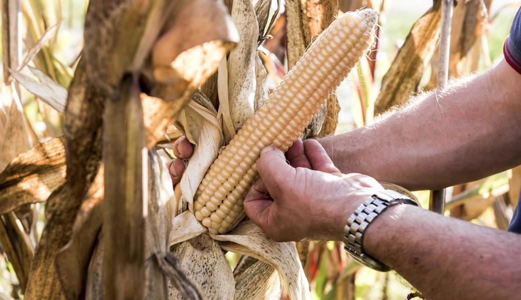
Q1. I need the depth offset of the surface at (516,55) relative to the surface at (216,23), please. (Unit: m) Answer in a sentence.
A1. The surface at (516,55) sits deeper in the scene than the surface at (216,23), by 0.251 m.

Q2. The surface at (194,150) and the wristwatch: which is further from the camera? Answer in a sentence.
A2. Of the surface at (194,150) and the wristwatch, the more remote from the camera is the surface at (194,150).

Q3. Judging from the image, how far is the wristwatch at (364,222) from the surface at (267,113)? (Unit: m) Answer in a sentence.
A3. The actual distance between the wristwatch at (364,222) and the surface at (267,113) is close to 0.130 m.

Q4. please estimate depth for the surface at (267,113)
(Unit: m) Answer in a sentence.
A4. From the viewpoint of this photo, the surface at (267,113) is 0.610 m away.

